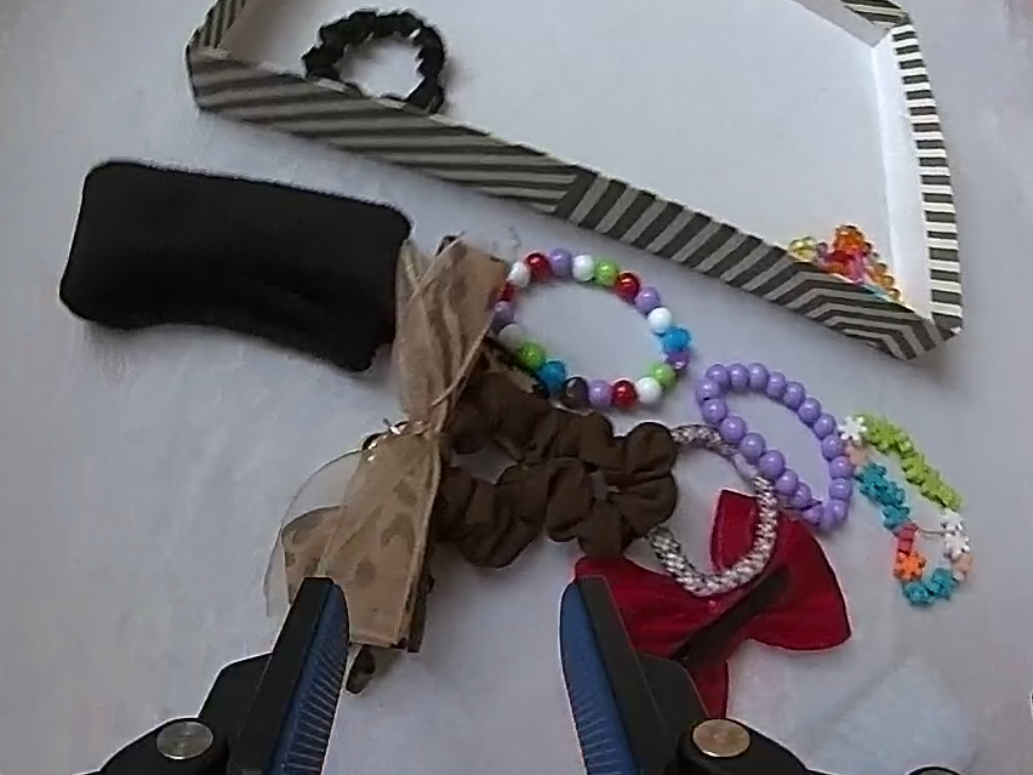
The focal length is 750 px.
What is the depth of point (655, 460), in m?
0.22
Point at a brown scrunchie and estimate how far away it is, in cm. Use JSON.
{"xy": [580, 482], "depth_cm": 21.6}
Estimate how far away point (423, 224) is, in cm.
26.4
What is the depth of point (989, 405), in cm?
30.7
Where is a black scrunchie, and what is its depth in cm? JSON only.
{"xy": [337, 38], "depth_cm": 27.1}
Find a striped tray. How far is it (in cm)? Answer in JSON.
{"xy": [371, 126], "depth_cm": 25.3}
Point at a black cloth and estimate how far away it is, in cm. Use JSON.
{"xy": [169, 246], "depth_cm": 21.1}
